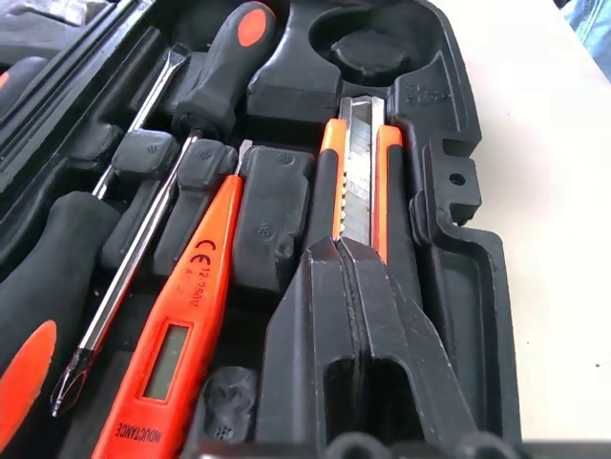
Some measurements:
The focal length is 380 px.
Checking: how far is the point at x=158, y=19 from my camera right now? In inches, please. ~6.8 in.
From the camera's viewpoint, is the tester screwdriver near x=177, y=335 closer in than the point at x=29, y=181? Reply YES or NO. YES.
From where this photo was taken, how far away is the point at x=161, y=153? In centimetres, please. ~12.2 cm.
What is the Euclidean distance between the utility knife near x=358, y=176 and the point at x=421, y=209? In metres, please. ~0.025 m.
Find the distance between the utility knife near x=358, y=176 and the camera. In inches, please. ~4.9 in.
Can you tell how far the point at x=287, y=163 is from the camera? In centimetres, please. ~12.1 cm.
